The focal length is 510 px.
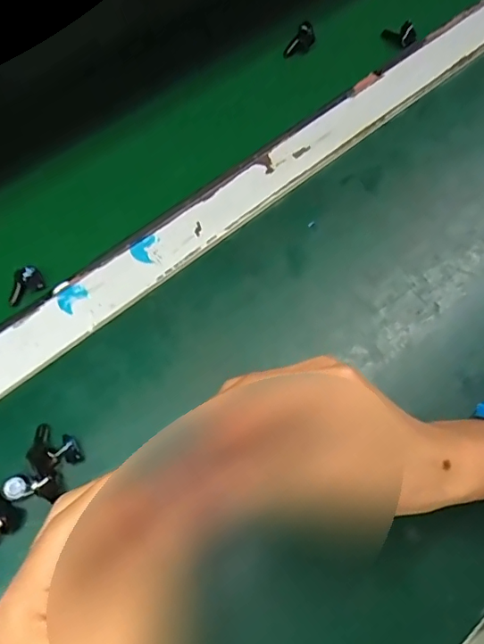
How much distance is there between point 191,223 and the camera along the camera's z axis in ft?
1.32

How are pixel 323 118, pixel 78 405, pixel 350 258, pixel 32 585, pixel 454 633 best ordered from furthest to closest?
pixel 323 118, pixel 350 258, pixel 78 405, pixel 454 633, pixel 32 585

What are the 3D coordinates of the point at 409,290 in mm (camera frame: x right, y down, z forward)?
(126, -24, 386)

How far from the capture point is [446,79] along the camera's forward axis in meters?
0.47

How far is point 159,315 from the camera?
0.37 m

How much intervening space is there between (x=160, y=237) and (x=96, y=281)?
2.31 inches

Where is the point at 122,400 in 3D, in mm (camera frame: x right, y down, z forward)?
(-80, 53, 346)

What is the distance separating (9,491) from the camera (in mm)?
313

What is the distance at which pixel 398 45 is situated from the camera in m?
0.49

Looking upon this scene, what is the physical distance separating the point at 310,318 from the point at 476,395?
0.13m

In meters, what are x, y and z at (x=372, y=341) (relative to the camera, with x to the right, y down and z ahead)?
(0.094, 0.014, 0.369)

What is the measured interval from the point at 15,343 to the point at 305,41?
37.8 centimetres

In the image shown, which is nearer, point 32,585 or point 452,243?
point 32,585

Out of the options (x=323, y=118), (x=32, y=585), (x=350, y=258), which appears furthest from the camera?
(x=323, y=118)

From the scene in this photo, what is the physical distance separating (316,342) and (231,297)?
0.07 meters

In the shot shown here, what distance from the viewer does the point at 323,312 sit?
37.5 cm

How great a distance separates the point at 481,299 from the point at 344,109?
205 mm

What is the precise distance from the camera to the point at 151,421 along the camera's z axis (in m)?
0.34

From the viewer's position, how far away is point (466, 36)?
0.51m

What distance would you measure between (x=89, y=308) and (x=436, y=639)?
0.991 feet

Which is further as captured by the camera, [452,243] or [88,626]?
[452,243]

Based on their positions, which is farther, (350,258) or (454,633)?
(350,258)

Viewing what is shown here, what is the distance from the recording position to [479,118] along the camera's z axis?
459 millimetres
